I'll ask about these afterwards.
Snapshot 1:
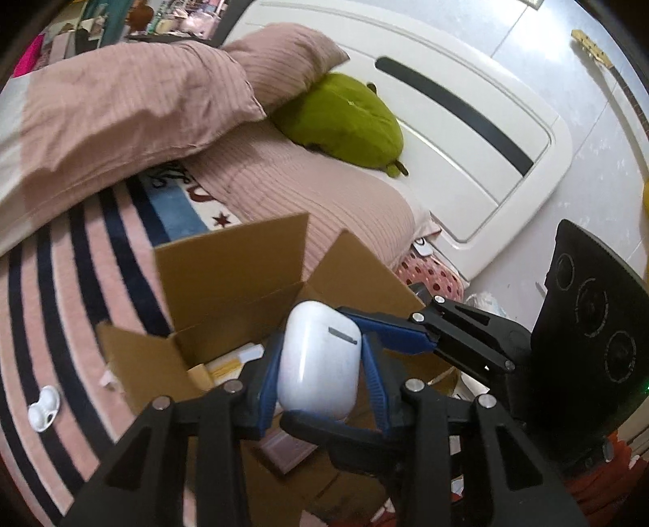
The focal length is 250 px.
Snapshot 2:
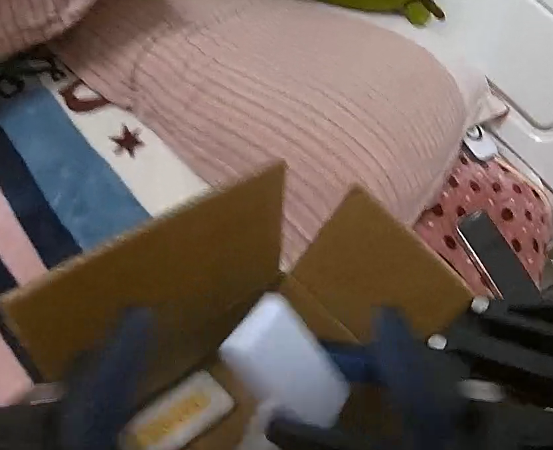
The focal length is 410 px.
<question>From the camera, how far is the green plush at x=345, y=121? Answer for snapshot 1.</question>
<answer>~18.6 inches.</answer>
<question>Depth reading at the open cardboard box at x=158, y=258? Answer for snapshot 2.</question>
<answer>~5.9 inches.</answer>
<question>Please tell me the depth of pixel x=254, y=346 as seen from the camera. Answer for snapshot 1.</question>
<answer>~10.6 inches.</answer>
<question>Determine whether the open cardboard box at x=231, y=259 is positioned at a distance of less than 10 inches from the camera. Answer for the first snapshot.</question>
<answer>Yes.</answer>
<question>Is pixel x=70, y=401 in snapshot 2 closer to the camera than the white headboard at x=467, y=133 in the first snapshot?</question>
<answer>Yes.</answer>
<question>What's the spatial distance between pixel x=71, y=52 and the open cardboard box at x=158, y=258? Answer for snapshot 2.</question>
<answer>~14.3 inches.</answer>
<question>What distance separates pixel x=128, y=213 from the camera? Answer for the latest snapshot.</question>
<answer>~13.1 inches.</answer>
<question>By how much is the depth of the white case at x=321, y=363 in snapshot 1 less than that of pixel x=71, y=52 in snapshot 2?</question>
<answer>11.7 inches.</answer>
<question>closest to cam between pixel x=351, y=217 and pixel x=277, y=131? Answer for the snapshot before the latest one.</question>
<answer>Pixel x=351, y=217.</answer>
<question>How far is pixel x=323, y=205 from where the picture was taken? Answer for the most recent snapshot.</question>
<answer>~12.8 inches.</answer>
